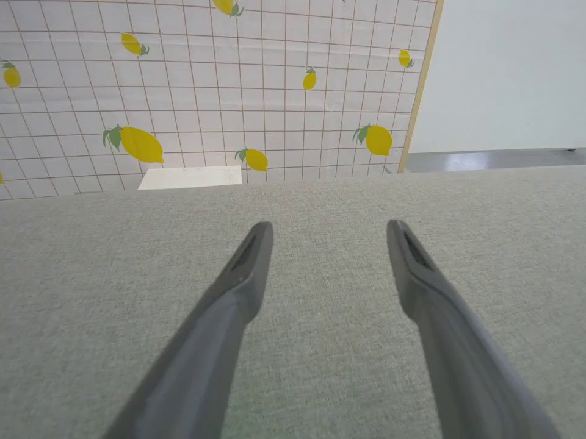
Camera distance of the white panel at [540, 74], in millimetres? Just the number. 961
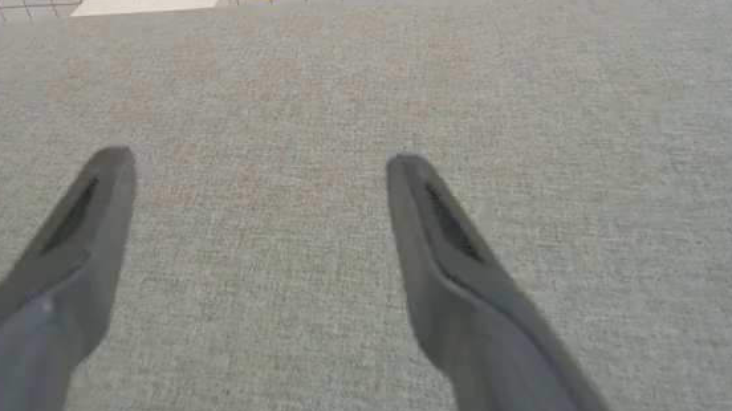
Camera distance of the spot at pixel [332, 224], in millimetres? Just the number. 206
